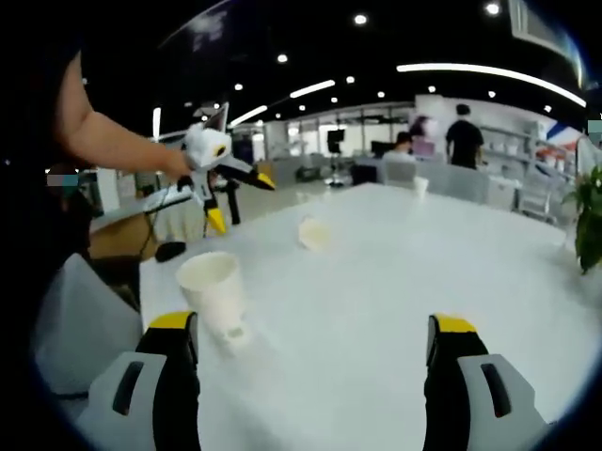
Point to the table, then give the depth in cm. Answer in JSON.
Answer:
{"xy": [395, 282], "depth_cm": 30.8}

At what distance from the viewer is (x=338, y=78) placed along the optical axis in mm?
3587

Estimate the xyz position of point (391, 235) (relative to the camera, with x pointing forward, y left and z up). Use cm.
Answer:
(48.1, -20.8, -1.8)

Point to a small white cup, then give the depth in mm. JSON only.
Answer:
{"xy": [420, 185], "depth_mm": 796}

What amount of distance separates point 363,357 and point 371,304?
94 mm

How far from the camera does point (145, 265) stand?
39.4cm

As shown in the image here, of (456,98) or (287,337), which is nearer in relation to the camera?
(287,337)

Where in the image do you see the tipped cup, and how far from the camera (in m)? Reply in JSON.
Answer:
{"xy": [315, 232], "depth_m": 0.465}

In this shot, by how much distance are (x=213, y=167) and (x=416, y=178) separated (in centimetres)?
83.2

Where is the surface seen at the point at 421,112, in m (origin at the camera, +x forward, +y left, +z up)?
(3.592, -2.646, 2.760)

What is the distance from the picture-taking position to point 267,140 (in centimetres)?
536.0

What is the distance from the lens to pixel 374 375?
0.530 ft

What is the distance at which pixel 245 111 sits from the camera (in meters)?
5.143

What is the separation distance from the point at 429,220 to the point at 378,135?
540.2cm

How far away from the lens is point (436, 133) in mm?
2357

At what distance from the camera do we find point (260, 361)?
18.9 cm

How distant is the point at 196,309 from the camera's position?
0.556 feet

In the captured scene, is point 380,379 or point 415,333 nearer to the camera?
point 380,379

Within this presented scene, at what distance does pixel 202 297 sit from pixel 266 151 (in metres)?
5.875

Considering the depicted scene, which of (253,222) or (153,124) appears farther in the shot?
(153,124)
